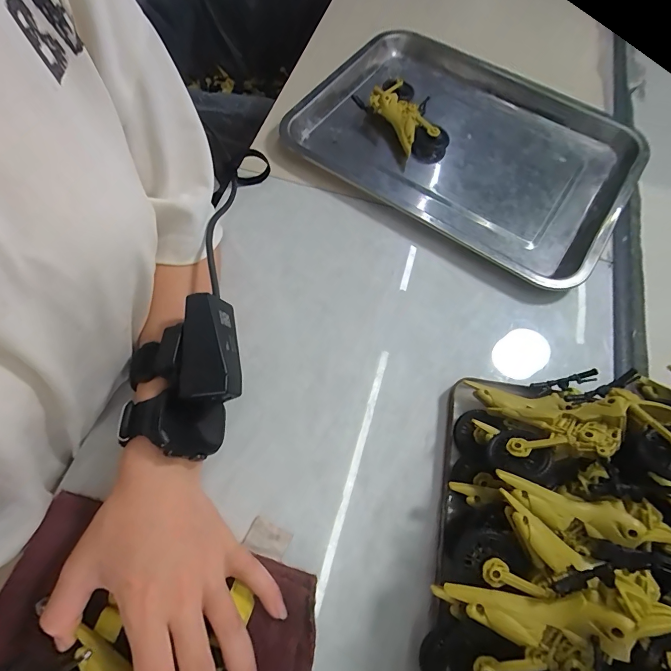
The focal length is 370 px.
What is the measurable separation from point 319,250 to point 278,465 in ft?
0.668

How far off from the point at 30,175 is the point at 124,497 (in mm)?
181

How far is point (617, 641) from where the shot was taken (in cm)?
17.3

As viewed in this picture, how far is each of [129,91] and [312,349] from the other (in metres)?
0.214

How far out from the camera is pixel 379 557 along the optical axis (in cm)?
26.7

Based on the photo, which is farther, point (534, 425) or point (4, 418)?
point (534, 425)

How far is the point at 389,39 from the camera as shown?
1.526 ft

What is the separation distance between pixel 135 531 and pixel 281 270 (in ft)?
0.770

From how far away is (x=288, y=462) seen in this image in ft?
0.944

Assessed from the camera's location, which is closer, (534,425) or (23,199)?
(23,199)

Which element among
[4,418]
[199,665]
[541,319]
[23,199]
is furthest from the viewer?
[541,319]

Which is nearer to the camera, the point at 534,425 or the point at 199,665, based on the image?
the point at 199,665

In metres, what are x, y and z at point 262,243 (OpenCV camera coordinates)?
(-0.072, -0.091, 0.368)

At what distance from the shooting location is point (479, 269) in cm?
36.1

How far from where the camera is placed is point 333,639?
0.245 m

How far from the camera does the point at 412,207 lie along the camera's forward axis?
371 mm

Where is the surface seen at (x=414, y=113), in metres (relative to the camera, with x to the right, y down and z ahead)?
(0.089, -0.249, 0.418)

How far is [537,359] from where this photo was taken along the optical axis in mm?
337

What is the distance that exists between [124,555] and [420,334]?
26.6cm

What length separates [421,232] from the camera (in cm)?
37.5

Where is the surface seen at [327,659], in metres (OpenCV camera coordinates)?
(-0.005, 0.207, 0.239)

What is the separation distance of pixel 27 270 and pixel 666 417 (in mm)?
359

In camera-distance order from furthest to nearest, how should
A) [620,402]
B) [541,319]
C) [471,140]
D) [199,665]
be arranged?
[471,140]
[541,319]
[620,402]
[199,665]
